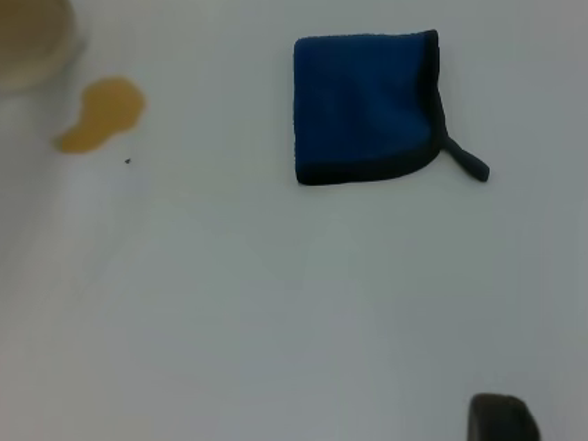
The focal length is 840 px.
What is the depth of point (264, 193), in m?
0.574
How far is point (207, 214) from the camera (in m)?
0.568
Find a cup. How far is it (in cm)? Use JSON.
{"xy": [18, 22], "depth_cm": 63.2}
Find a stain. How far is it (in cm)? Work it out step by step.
Position in the image: (104, 113)
Edges: (58, 137), (139, 89)
Span in the image = sqrt((139 - 58)^2 + (137 - 89)^2) = 94 px
Physical span ≈ 6.8 cm
Depth = focal length * physical span / span in the image = 840 * 6.8 / 94 = 60.8 cm
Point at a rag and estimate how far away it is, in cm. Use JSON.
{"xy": [364, 107], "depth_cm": 59.6}
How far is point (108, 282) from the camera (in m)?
0.546
